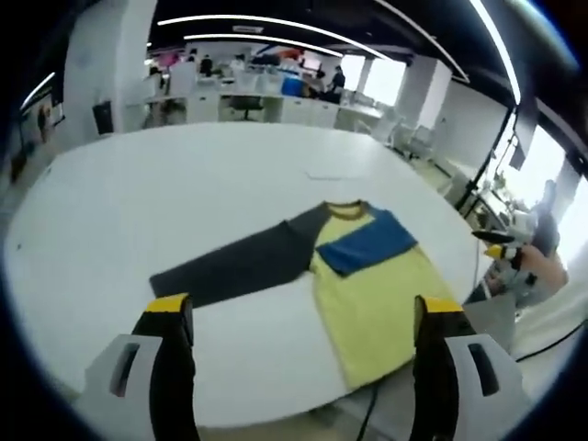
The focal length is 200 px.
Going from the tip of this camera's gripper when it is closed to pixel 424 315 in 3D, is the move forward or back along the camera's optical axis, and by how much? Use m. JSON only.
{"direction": "back", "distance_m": 0.055}

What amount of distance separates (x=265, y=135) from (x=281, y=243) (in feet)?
2.121

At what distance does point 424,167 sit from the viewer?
152.02 inches

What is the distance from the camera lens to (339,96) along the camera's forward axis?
2.424 metres

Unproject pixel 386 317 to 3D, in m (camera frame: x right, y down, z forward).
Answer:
(0.166, 0.202, 0.319)

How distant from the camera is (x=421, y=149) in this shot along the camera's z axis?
2.991 metres

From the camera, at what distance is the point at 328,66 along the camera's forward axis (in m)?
6.118

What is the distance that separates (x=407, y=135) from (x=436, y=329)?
13.024 ft

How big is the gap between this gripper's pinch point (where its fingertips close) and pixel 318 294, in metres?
0.235

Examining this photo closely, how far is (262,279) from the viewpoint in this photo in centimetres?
33.8

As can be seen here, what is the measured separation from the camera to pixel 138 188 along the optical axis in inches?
16.85

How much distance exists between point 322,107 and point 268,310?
101.69 inches

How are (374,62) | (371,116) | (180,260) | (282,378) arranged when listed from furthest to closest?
(374,62), (371,116), (180,260), (282,378)

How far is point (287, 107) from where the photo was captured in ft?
7.139

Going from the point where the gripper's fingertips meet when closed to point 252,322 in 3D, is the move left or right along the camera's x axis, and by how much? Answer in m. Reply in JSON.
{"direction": "left", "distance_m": 0.078}

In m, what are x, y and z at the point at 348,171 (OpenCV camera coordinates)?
(0.188, -0.175, 0.754)

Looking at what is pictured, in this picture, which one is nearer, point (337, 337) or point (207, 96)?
point (337, 337)

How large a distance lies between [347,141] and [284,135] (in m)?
0.396

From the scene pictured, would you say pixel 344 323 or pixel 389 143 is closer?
pixel 344 323

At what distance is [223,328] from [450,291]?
1.805 feet

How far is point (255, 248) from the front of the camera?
38.7 centimetres

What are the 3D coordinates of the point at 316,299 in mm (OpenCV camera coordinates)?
(27, 154, 330)

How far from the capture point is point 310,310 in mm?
312

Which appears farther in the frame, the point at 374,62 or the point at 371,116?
the point at 374,62

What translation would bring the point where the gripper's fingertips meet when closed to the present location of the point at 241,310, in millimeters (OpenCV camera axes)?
(-98, 107, 161)

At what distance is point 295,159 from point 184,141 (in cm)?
50.5

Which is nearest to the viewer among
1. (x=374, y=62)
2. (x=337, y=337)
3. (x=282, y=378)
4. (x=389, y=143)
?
(x=282, y=378)
